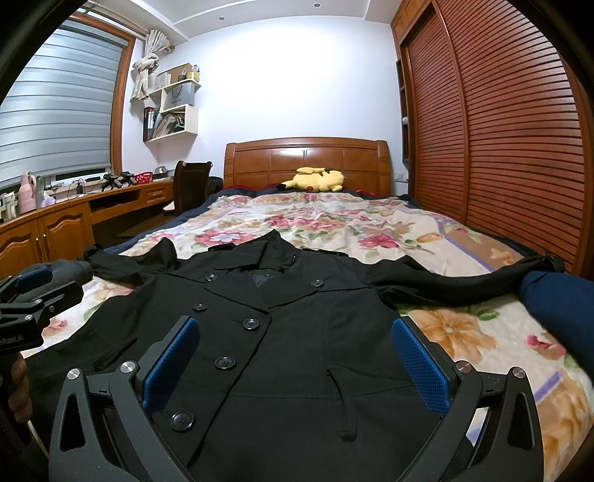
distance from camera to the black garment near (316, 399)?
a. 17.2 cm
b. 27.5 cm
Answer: a
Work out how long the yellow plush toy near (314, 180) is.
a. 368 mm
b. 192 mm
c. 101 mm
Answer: a
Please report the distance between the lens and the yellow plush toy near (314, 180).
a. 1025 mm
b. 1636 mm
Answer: b
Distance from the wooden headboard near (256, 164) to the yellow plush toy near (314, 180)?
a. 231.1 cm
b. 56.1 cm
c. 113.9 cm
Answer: b
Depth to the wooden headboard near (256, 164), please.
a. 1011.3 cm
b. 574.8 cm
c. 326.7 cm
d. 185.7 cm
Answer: d
